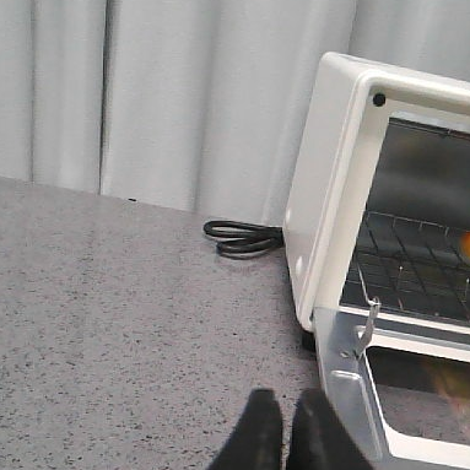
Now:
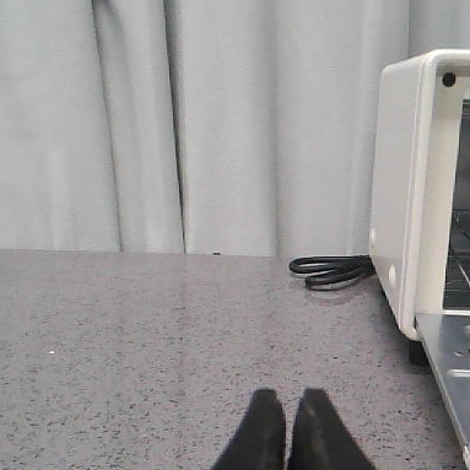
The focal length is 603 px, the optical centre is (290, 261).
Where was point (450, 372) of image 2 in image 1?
[334, 372]
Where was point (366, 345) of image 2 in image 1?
[265, 323]
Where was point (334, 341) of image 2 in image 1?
[235, 315]
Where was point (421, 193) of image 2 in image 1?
[336, 200]
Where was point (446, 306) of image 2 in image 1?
[341, 302]
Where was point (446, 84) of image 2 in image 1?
[376, 103]
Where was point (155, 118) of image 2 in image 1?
[84, 50]
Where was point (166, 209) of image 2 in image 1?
[85, 146]
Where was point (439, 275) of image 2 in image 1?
[341, 274]
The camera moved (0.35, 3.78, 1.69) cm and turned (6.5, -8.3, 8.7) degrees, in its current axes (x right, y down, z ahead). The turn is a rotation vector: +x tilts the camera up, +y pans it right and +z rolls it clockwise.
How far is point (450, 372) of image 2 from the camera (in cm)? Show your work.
Same point in image 1: (334, 372)
Lens distortion: small
With the camera's turn undone = (334, 372) rotated by (-6.5, 8.3, -8.7) degrees = (448, 433)
Shift in y = 433 − 372 = 61 px
Pixels from centre = 433 − 261 = 172 px
Depth = (focal length × move down − pixels from centre × move ahead) / shift = (603 × 3.78 − 172 × 1.69) / 61 = (2279.34 − 290.68) / 61 = 1988.66 / 61 = 32.6 cm
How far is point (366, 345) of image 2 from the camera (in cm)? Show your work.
Same point in image 1: (265, 323)
Lens distortion: small
With the camera's turn undone = (265, 323) rotated by (-6.5, 8.3, -8.7) degrees = (368, 390)
Shift in y = 390 − 345 = 45 px
Pixels from centre = 390 − 261 = 129 px
Depth = (focal length × move down − pixels from centre × move ahead) / shift = (603 × 3.78 − 129 × 1.69) / 45 = (2279.34 − 218.01) / 45 = 2061.33 / 45 = 45.8 cm
